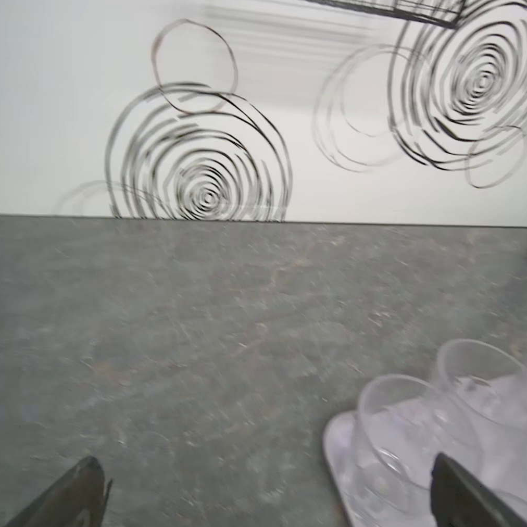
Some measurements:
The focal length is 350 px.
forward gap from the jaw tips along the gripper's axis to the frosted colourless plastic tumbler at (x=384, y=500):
119mm
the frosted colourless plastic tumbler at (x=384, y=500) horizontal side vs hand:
right
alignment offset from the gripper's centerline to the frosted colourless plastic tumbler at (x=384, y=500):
right: 99mm, then down: 202mm
